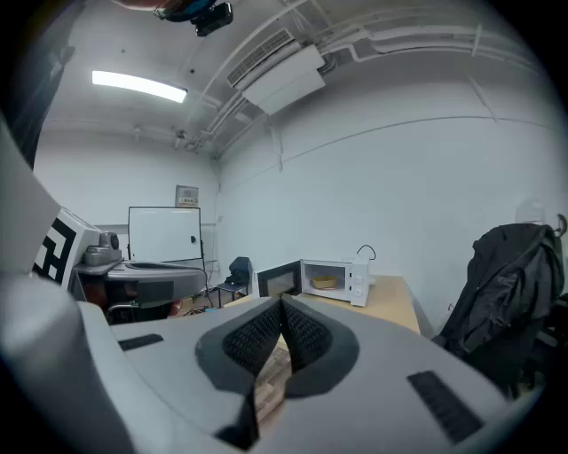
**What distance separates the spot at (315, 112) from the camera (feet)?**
About 4.4 feet.

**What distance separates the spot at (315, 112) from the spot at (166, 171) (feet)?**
About 8.7 feet.

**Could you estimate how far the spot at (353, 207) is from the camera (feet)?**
About 3.7 feet.

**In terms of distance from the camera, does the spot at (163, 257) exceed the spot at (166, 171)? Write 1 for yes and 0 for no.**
0

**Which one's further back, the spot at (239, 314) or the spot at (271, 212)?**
The spot at (271, 212).

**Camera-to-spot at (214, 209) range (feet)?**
About 8.4 feet.

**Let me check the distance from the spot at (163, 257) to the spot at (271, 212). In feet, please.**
About 5.8 feet.

